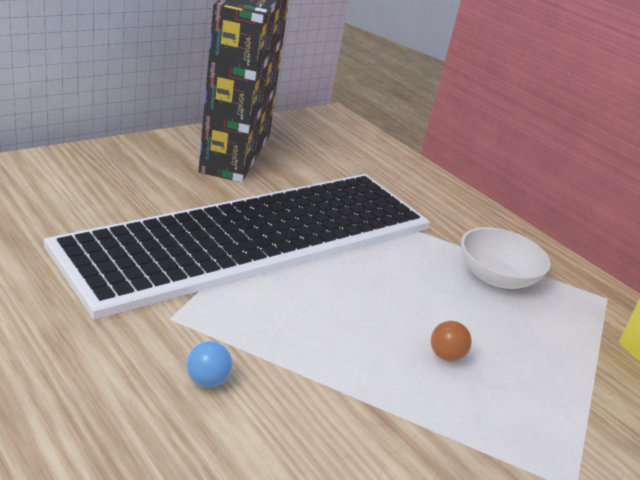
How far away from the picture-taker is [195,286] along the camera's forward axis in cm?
76.2

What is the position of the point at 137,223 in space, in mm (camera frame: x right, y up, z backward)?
(-199, 18, -827)

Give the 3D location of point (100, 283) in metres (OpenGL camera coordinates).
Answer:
(-0.210, -0.042, -0.729)

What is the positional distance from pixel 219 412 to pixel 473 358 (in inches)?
10.41

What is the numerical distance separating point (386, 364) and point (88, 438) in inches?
10.99

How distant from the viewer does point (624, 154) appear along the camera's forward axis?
1.159 meters

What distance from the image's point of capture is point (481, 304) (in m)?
0.834

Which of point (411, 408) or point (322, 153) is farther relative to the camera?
point (322, 153)

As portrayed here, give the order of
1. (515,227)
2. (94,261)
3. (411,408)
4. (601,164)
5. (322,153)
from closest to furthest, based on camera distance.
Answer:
1. (411,408)
2. (94,261)
3. (515,227)
4. (322,153)
5. (601,164)

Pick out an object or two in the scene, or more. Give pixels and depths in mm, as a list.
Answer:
- ball [451, 341]: 718 mm

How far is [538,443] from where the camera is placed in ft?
2.191

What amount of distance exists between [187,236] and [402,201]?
29.7cm

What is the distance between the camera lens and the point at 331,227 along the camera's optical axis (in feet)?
2.911

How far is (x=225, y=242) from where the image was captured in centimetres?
82.4

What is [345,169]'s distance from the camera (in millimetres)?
1059

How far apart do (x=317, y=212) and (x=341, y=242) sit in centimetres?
6.5

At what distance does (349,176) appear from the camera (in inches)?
41.05

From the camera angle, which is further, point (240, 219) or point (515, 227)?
point (515, 227)
